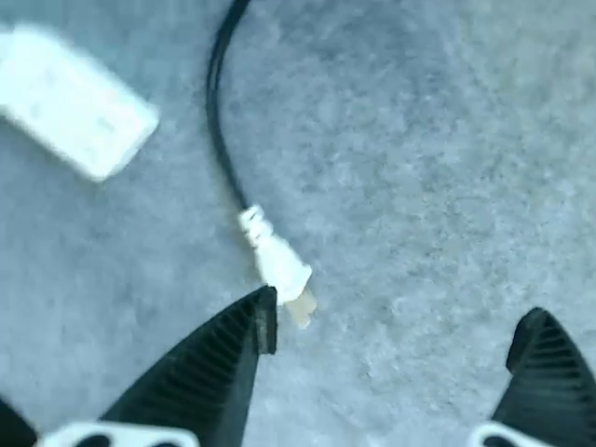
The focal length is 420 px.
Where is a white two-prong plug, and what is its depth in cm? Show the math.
Location: (277, 265)
Endpoints: (262, 277), (296, 255)
Apparent span = √((296 − 262)² + (277 − 255)²) = 40 px
Real span ≈ 1.7 cm
Distance from the camera = focal length × real span ÷ apparent span = 420 × 1.7 ÷ 40 = 17.9 cm
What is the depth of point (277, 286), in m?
0.17
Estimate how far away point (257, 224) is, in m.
0.17
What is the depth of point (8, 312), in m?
0.18
